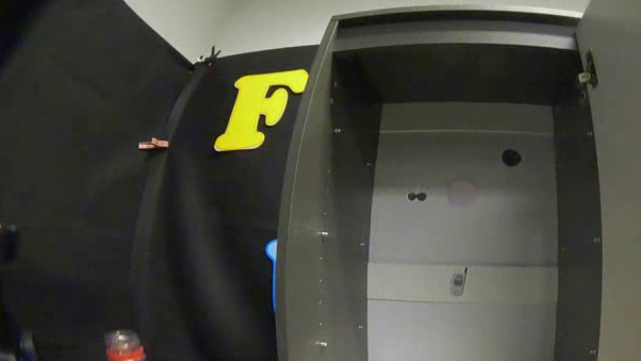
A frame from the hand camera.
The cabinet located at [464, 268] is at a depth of fifty-four centimetres.
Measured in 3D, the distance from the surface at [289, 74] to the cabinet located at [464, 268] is eighty-nine centimetres.
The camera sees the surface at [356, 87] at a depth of fifty-seven centimetres.
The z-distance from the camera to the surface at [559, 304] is forty-four centimetres.
